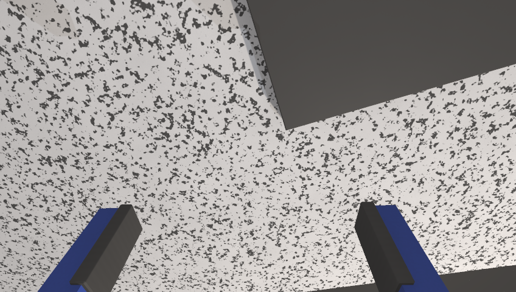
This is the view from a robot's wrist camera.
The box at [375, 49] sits 0.143 meters from the gripper's fingertips.
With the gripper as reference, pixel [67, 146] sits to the left.
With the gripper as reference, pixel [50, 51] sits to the left.
